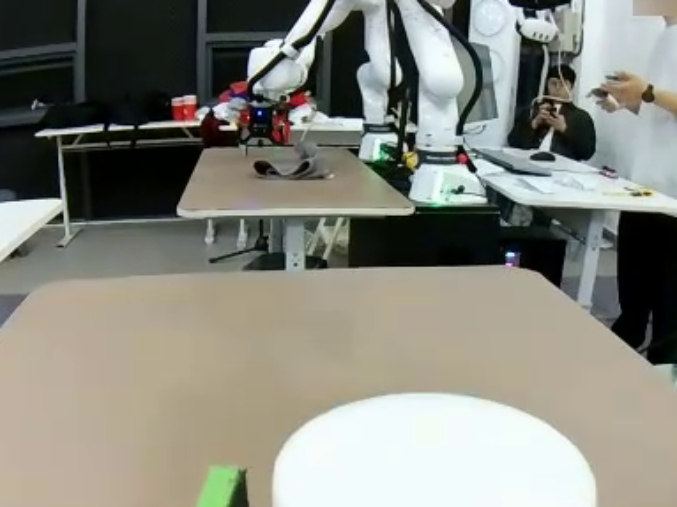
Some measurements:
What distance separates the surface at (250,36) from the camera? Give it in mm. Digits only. 4450
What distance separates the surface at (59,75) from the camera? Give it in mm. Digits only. 4438
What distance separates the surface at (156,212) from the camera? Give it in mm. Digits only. 4745
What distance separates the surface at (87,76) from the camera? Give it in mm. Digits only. 4444
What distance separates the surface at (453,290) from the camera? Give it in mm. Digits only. 684
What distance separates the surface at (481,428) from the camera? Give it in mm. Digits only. 109
